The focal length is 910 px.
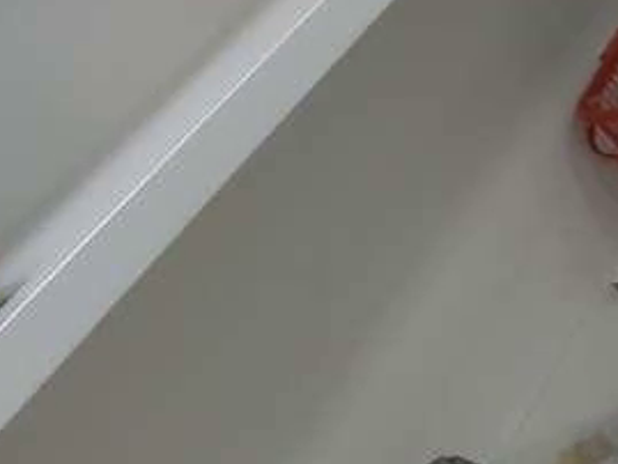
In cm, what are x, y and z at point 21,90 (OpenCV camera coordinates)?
(-14.9, -7.3, 49.6)

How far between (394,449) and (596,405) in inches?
5.69

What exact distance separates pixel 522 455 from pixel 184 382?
24.8 centimetres

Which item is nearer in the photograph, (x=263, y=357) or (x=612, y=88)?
(x=263, y=357)

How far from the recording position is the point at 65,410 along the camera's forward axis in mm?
477

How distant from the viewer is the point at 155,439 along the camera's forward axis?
499mm

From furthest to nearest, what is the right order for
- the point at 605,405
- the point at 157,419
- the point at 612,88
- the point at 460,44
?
the point at 612,88, the point at 460,44, the point at 605,405, the point at 157,419

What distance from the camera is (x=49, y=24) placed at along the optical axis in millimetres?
511

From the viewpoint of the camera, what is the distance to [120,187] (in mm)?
287

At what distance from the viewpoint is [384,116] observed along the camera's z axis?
0.625 m

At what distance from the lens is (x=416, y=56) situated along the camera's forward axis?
2.140ft

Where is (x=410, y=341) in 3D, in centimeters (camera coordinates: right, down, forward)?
(6.8, 7.4, 60.3)

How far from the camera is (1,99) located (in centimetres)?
48.9

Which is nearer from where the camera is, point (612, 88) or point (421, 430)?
point (421, 430)

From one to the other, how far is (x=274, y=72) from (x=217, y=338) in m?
0.264

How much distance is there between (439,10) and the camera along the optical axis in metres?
0.672

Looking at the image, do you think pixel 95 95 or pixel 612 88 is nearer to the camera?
pixel 95 95

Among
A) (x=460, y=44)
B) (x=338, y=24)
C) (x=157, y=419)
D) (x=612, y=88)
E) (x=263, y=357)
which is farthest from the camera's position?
(x=612, y=88)

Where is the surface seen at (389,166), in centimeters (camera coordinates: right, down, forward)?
(5.6, -4.4, 62.0)

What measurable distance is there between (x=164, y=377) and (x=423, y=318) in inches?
7.52

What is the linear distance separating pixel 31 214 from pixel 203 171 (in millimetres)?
242

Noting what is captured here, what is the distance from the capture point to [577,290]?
70.0 centimetres

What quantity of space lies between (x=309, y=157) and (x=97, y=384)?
196mm
